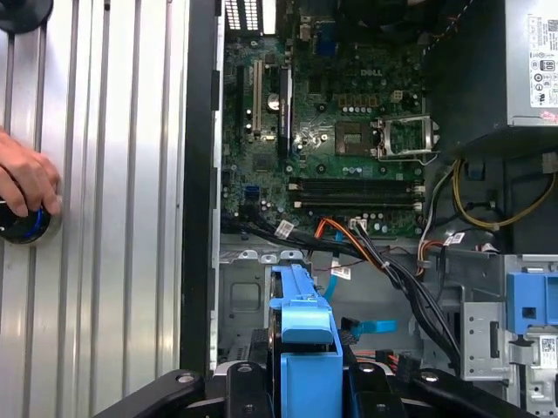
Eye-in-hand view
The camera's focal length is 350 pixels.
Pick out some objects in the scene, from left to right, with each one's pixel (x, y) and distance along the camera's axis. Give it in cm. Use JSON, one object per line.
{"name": "black cable bundle", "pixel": [258, 226], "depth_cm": 35.6}
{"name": "green motherboard", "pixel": [302, 140], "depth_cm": 41.6}
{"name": "black cable bundle", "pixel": [420, 299], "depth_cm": 33.0}
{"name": "metal power supply", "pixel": [492, 76], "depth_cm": 30.0}
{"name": "yellow cable", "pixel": [495, 225], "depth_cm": 37.0}

